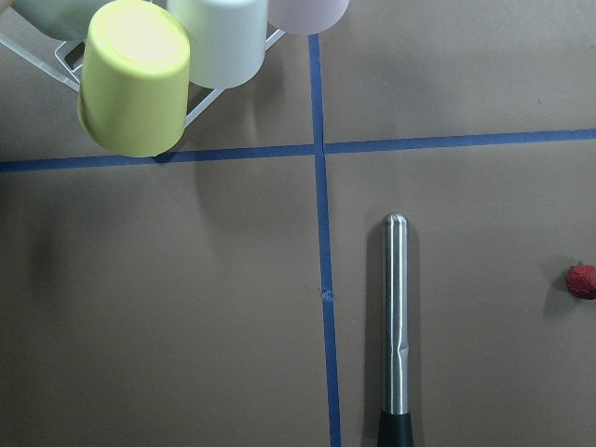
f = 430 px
depth at the surface at column 349, row 59: 15.8 inches
distance from camera to the surface at column 533, row 69: 15.7 inches
closer to viewer the surface at column 6, row 117 vs the surface at column 137, row 146: the surface at column 137, row 146
true distance the surface at column 349, row 59 to the surface at column 258, row 243: 7.5 inches
